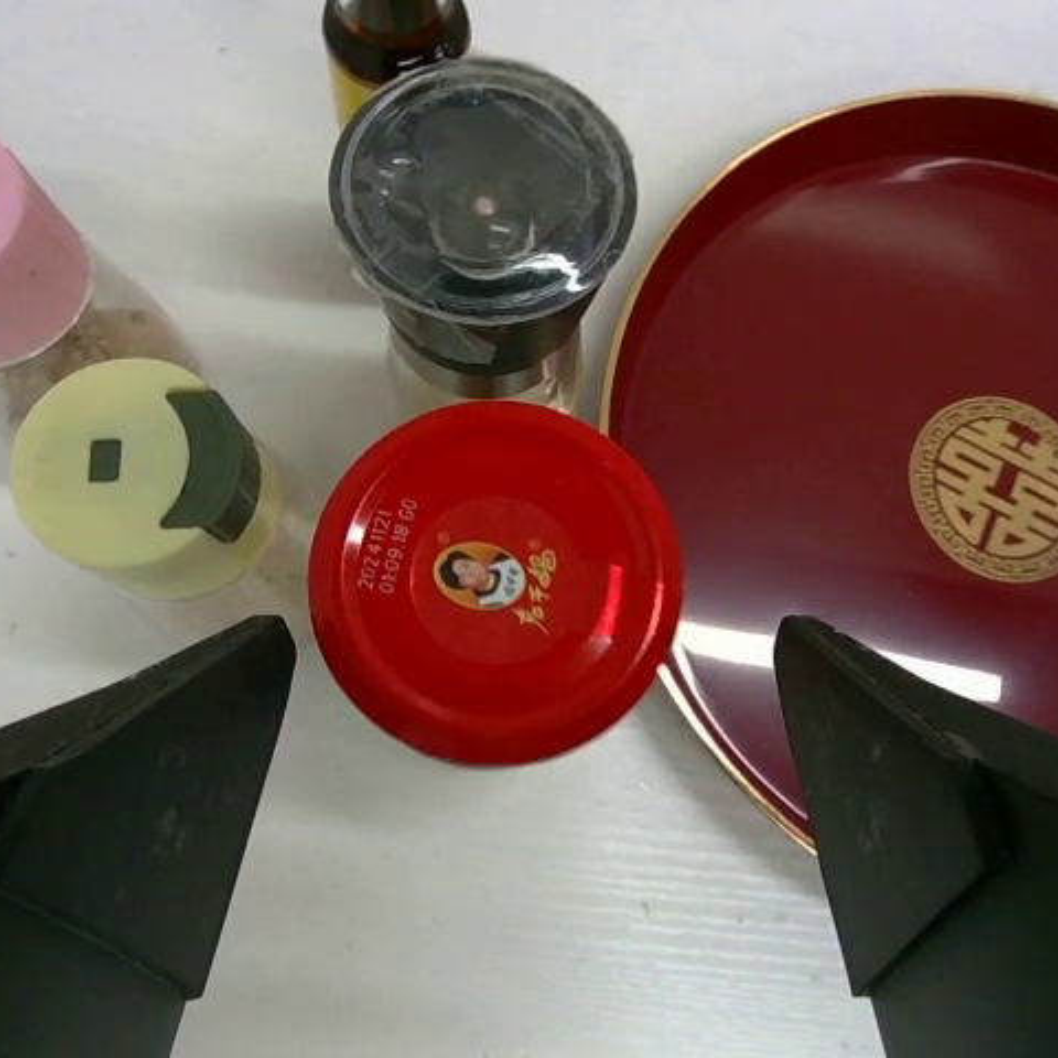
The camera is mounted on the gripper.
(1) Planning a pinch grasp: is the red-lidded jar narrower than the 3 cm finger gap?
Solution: no
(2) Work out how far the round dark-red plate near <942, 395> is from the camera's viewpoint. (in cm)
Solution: approx. 31.5 cm
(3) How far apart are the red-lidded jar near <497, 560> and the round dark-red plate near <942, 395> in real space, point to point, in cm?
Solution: approx. 23.1 cm
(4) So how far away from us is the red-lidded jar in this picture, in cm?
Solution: approx. 15.1 cm
